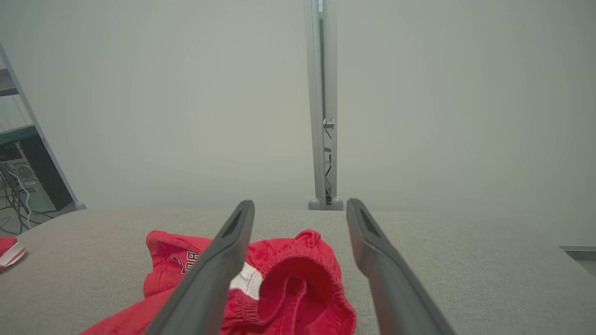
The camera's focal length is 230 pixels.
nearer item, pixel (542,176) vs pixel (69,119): Pixel (542,176).
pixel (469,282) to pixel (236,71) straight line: 67.7 cm.
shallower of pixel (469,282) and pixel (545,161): Pixel (469,282).
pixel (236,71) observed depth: 63.0 cm.
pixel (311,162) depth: 71.6 cm.
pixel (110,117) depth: 73.8 cm.
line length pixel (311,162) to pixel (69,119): 83.9 cm.
